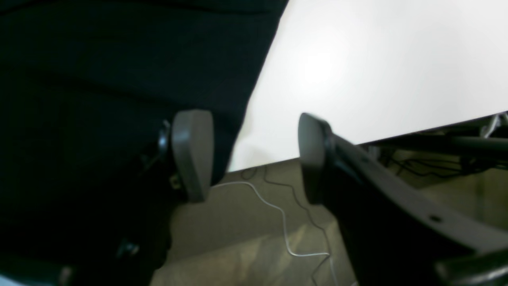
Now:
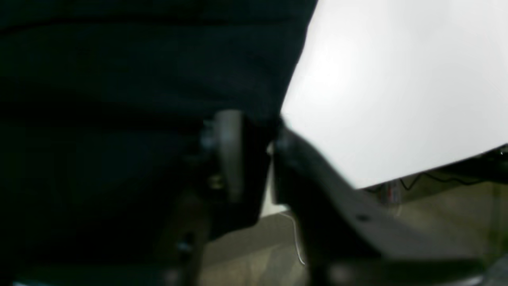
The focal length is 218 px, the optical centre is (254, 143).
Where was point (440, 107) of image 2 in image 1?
[389, 88]
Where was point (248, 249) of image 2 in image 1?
[239, 239]
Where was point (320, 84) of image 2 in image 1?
[294, 64]
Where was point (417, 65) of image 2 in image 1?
[370, 54]
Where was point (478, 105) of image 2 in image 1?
[421, 89]
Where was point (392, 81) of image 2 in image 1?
[350, 66]
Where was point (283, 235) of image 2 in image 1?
[273, 226]
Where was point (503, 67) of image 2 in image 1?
[443, 60]
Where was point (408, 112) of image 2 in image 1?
[363, 91]
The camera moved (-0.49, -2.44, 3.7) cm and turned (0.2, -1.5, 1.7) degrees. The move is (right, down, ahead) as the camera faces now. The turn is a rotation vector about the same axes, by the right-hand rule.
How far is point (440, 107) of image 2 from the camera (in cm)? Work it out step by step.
Same point in image 1: (389, 88)
Lens distortion: small
Without the rotation = (389, 88) rotated by (-0.2, 1.5, -1.7) degrees = (395, 84)
Shift in x = 395 - 440 = -45 px
Pixels from centre = 395 - 254 = 141 px
Depth = (focal length * move right - pixels from centre * move ahead) / shift = (218 * (-0.49) - 141 * 3.7) / (-45) = (-106.82 - 521.7) / (-45) = -628.52 / (-45) = 14.0 cm
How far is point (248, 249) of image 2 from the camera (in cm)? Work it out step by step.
Same point in image 1: (239, 239)
Lens distortion: small
Without the rotation = (239, 239) rotated by (-0.2, 1.5, -1.7) degrees = (248, 240)
Shift in y = 240 - 249 = -9 px, too small to triangulate
Estimated depth ≈ 92.1 cm
